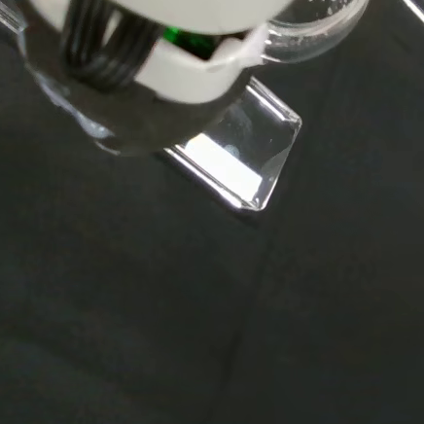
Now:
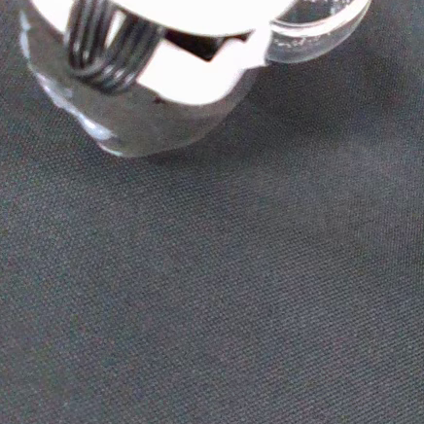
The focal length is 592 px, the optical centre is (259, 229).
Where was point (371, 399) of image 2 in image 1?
out of view
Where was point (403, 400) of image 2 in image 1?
out of view
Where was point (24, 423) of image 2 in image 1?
out of view
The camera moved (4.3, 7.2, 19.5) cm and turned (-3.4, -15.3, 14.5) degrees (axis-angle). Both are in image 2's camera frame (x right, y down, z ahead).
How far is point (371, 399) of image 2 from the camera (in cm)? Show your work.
In image 1: out of view, so can't triangulate
Depth by eye ≈ 12.7 cm
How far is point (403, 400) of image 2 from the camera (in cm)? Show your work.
In image 1: out of view, so can't triangulate
Depth by eye ≈ 12.9 cm
